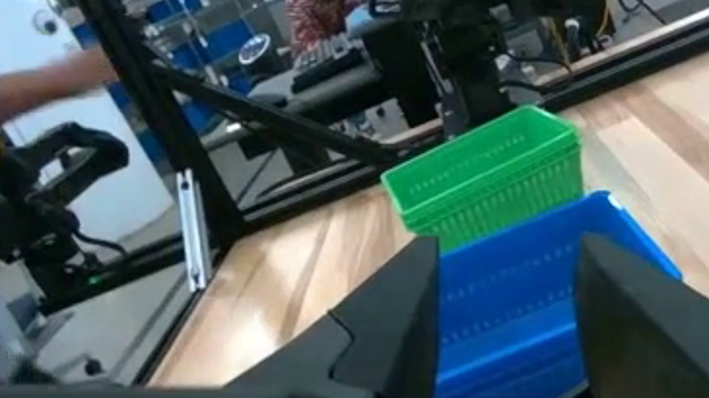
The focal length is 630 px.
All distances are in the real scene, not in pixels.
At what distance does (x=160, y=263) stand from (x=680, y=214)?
0.646 m

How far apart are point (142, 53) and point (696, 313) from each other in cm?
78.1

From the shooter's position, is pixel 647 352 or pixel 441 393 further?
pixel 441 393

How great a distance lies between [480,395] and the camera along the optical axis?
0.316 metres

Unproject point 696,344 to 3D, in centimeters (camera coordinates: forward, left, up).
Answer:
(6.3, -3.6, -1.6)

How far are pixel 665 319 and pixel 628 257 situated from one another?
2.2 cm

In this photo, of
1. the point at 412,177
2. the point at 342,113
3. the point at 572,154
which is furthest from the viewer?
the point at 342,113

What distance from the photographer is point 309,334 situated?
71 millimetres

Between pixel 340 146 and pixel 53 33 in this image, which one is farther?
pixel 53 33

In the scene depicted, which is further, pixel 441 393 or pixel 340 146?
pixel 340 146

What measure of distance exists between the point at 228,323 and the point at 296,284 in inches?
2.76

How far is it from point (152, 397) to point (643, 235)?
1.060ft

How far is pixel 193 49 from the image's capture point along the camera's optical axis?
4.461 m

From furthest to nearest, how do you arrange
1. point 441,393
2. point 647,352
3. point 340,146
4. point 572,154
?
1. point 340,146
2. point 572,154
3. point 441,393
4. point 647,352

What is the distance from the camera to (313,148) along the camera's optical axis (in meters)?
0.883

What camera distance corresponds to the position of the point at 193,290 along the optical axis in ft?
2.388

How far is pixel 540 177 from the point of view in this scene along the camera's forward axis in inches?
18.83

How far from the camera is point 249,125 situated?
0.850 m

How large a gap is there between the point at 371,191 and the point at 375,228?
12.9 centimetres

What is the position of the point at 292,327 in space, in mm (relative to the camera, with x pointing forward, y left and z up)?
(548, 49, -107)

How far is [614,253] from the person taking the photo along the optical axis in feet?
0.301

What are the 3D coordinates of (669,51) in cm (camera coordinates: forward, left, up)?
(73.0, -39.6, 18.5)

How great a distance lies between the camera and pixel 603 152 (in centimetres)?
57.7
